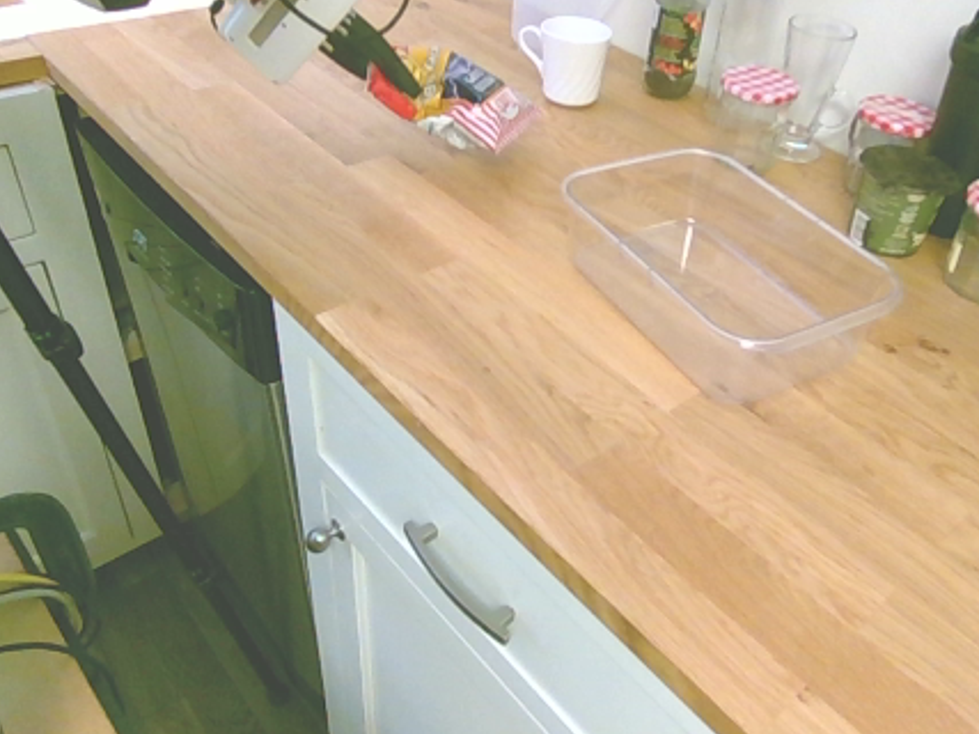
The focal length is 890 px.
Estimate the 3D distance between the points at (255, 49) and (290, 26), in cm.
5.7
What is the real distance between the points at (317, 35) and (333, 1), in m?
0.05
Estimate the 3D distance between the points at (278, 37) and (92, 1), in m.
0.20
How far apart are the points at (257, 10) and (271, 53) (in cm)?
4.8
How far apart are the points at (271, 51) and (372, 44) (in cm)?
10.4
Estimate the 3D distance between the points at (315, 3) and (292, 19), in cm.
3.6
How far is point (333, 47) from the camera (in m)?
0.85
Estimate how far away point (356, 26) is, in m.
0.84
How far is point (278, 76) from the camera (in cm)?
89.2
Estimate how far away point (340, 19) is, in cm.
82.6
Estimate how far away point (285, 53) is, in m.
0.86
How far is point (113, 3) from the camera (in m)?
0.68
